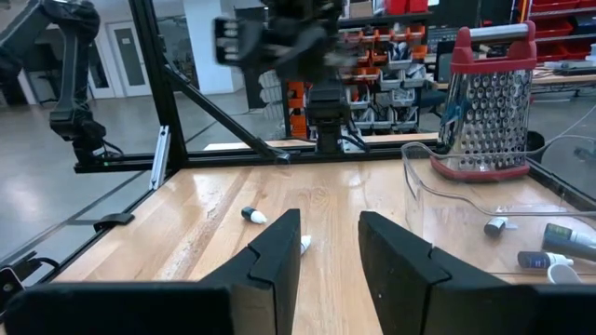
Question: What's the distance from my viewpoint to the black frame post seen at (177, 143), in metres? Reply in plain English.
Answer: Measured from the camera, the black frame post seen at (177, 143) is 0.708 m away.

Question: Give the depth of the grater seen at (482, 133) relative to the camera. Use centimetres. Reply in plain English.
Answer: The grater seen at (482, 133) lies at roughly 52.1 cm from the camera.

